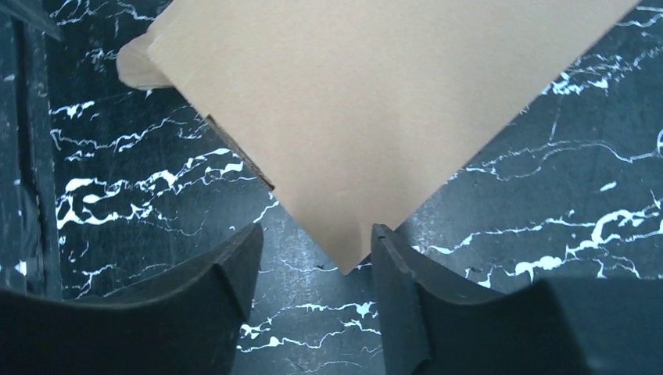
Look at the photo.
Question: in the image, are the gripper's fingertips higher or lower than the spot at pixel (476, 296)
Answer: The gripper's fingertips are higher in the image.

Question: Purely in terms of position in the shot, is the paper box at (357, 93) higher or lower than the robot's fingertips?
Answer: In the shot, the paper box at (357, 93) appears higher than the robot's fingertips.

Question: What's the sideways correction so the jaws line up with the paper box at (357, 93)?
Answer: Close to 2.3cm right.

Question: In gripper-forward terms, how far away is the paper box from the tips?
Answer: Roughly 7.5cm ahead of the tips.

